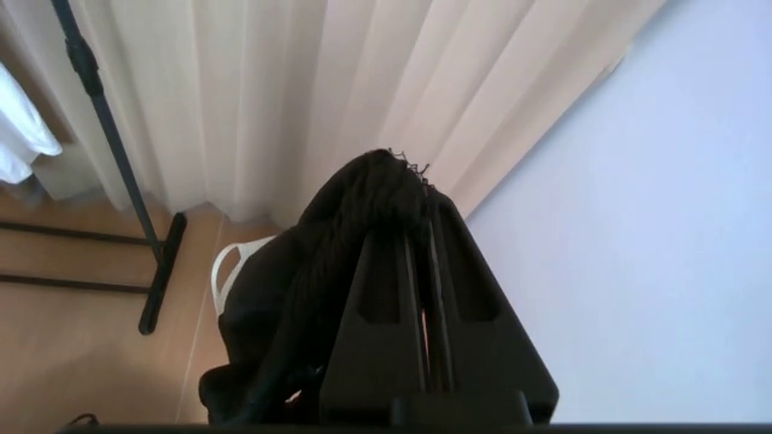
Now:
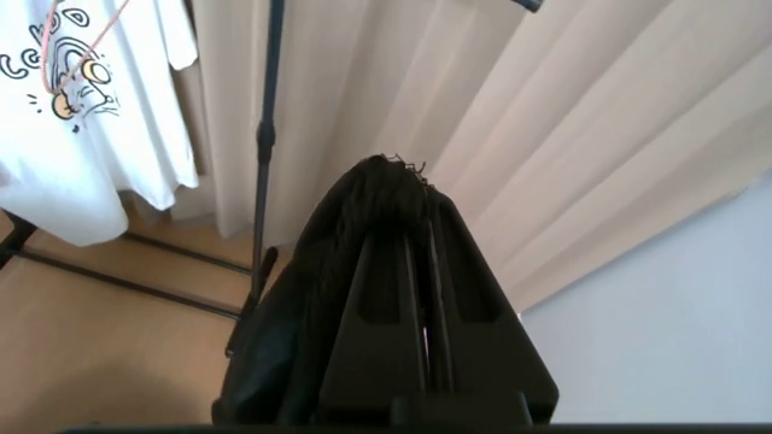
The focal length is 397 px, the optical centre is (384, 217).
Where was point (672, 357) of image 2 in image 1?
[577, 241]
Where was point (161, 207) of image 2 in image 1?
[14, 181]
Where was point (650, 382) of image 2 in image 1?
[562, 271]
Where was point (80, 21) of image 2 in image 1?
out of view
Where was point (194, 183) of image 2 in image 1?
[55, 150]
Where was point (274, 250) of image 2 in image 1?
[181, 215]
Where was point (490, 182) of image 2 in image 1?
[378, 95]
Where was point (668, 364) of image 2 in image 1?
[575, 249]
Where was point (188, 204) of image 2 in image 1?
[66, 179]
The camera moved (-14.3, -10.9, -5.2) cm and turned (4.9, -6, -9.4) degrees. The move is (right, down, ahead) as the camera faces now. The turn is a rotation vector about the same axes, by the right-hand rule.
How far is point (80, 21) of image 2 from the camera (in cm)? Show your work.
Match in image 1: out of view, so can't triangulate
Estimated depth ~ 65.8 cm
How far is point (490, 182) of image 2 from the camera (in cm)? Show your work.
Match in image 1: (378, 95)
Lens distortion: small
Without the rotation = (378, 95) rotated by (-4.9, 6, 9.4) degrees = (436, 135)
Disparity in x = 436 - 490 = -54 px
Pixels from centre = 436 - 384 = 52 px
Depth = (focal length * move right - pixels from centre * move ahead) / disparity = (397 * (-14.3) - 52 * (-5.2)) / (-54) = (-5677.1 - (-270.4)) / (-54) = -5406.7 / (-54) = 100.1 cm
